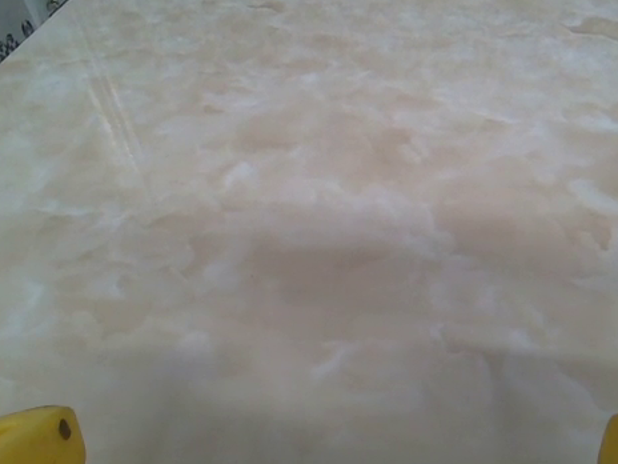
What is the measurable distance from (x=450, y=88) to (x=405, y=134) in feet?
0.160

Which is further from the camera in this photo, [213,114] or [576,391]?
[213,114]

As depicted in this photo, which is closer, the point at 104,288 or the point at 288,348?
the point at 288,348

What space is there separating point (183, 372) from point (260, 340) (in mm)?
27

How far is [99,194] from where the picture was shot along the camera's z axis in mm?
239

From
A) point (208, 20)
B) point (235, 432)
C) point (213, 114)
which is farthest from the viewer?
point (208, 20)

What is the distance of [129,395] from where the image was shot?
170 millimetres

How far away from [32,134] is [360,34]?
0.196 metres

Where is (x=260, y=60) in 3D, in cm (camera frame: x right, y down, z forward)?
(-2.8, -10.1, 31.3)

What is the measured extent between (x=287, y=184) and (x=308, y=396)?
0.333 feet

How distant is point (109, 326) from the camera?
189 mm

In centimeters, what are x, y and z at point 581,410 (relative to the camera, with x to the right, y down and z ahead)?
(8.4, 5.5, 15.5)

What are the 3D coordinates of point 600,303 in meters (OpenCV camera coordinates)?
(0.104, 0.025, 0.181)

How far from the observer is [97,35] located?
0.348 metres

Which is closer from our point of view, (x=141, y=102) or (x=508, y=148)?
(x=508, y=148)

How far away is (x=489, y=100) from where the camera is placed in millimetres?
271

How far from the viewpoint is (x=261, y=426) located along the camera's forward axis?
0.160m

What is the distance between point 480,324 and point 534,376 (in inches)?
0.97

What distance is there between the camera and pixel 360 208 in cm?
22.2

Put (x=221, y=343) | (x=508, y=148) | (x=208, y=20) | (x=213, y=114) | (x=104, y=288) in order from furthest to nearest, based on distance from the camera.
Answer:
(x=208, y=20) → (x=213, y=114) → (x=508, y=148) → (x=104, y=288) → (x=221, y=343)

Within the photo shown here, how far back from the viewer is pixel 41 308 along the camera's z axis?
19.7 cm

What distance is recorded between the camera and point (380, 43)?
32.0 cm

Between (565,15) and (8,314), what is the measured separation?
0.351 meters
